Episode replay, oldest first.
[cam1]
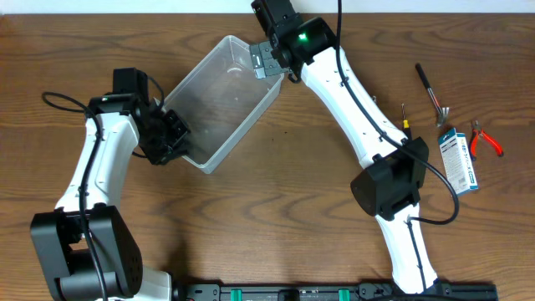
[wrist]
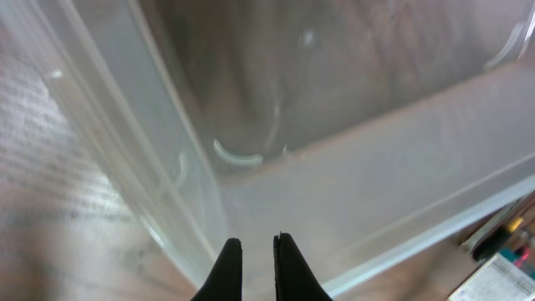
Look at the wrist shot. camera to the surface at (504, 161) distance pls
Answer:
Roughly 340 millimetres.
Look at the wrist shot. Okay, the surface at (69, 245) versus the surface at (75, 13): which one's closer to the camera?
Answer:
The surface at (75, 13) is closer to the camera.
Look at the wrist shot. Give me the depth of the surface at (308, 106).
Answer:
About 194 millimetres.
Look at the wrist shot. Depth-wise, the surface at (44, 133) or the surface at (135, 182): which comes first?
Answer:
The surface at (44, 133) is nearer.
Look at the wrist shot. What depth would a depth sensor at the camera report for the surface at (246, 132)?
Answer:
The depth is 186 millimetres.
